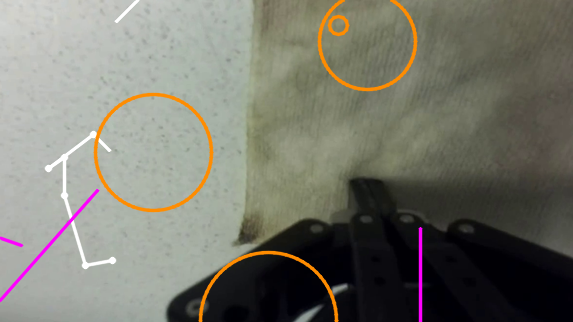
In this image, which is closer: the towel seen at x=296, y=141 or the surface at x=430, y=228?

the surface at x=430, y=228

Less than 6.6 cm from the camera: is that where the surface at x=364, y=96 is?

no

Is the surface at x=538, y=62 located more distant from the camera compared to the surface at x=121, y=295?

no

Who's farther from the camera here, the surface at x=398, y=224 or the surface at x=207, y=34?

the surface at x=207, y=34

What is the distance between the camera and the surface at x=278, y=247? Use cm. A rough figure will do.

11 cm

